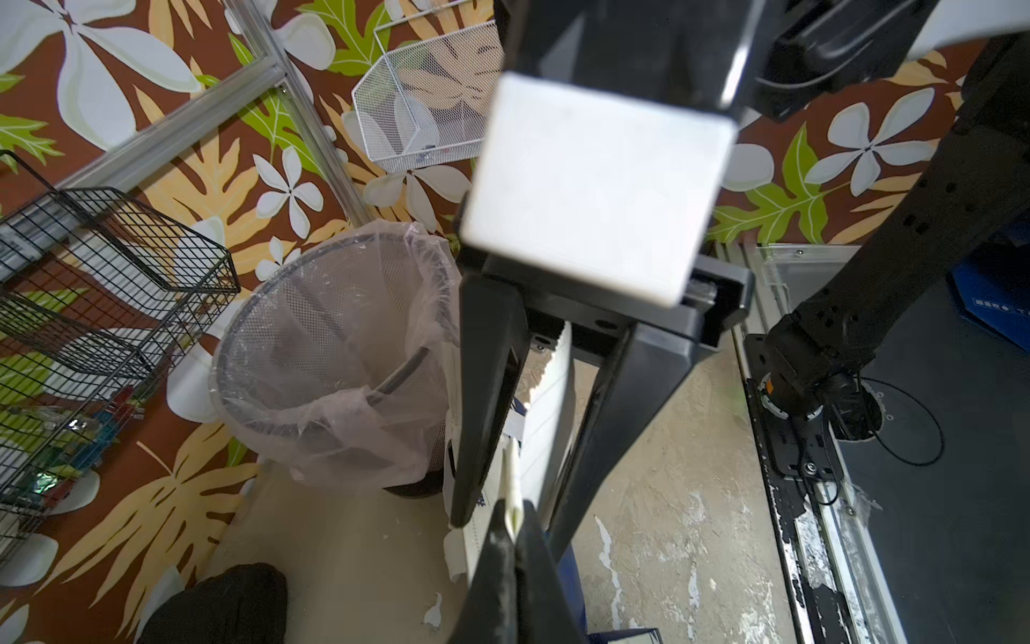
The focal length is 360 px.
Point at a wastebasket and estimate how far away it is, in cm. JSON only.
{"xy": [327, 374], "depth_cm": 48.3}
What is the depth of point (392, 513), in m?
0.50
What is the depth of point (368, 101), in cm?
52.1
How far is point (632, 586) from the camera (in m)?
0.40
